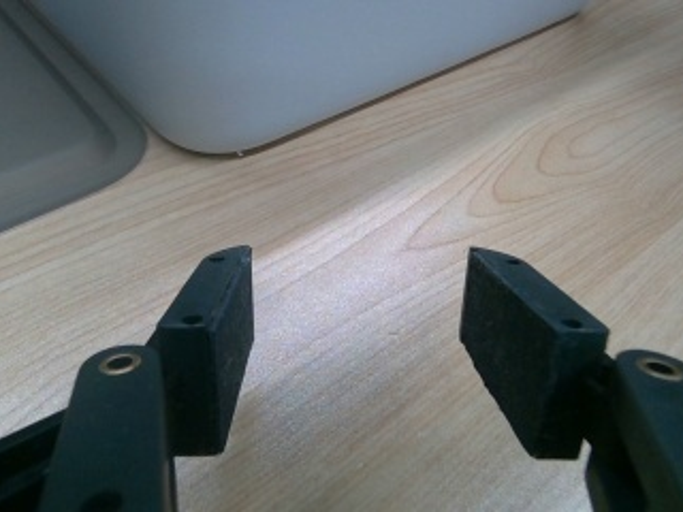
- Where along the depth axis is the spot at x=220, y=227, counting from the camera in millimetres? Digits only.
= 148
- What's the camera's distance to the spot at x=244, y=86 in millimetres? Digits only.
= 147
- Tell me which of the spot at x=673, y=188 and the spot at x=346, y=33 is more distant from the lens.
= spot at x=673, y=188
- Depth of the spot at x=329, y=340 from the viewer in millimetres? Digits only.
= 128
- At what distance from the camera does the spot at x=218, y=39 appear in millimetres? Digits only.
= 132
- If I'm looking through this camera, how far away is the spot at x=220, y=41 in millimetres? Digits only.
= 133
